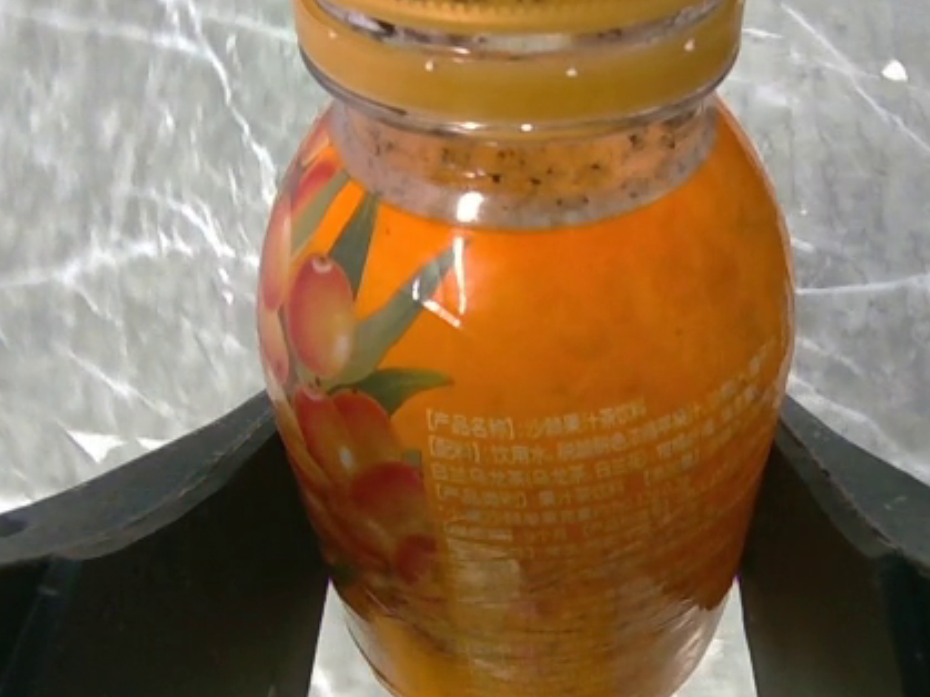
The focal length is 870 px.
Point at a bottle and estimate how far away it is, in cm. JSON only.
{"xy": [524, 307], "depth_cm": 7.4}
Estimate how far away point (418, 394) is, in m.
0.077
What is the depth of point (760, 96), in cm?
36.1
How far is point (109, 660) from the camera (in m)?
0.068
